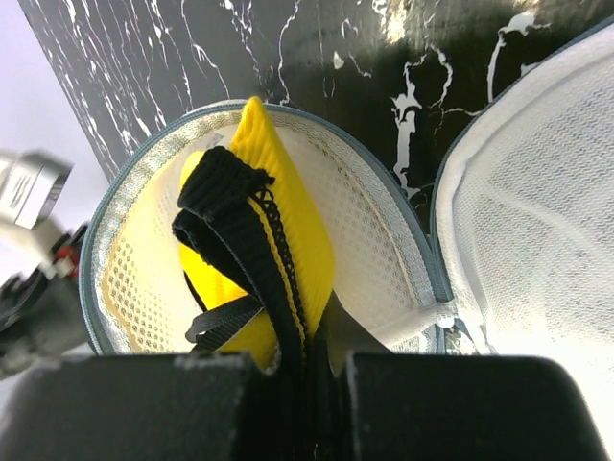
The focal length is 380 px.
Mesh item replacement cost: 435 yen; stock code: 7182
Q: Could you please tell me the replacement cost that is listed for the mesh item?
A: 435 yen
Q: By how much does the camera's distance to the surface at (x=150, y=13) exceed its distance to the point at (x=279, y=221)?
A: Roughly 15.3 cm.
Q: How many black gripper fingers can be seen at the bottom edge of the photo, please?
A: Two
Q: Where along the depth axis is the surface at (x=519, y=269), counting from the camera?
A: The camera is 13.4 cm from the surface at (x=519, y=269).
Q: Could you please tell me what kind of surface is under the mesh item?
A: A dark surface with white, marble-like veins
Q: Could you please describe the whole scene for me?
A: A yellow and black piece of fabric is inside an open, rounded white mesh container with grey edging, and a white mesh flap lies to the right. They are on a dark surface with white, marble-like veins. Black gripper fingers are at the bottom edge, and a blurry black and grey device is at the left.
Q: Which is the more distant of the surface at (x=128, y=264) and the surface at (x=437, y=200)?
A: It would be the surface at (x=128, y=264).
Q: Tell me if the bag at (x=384, y=231) is beyond 6 cm from the camera. (yes/no)
A: yes
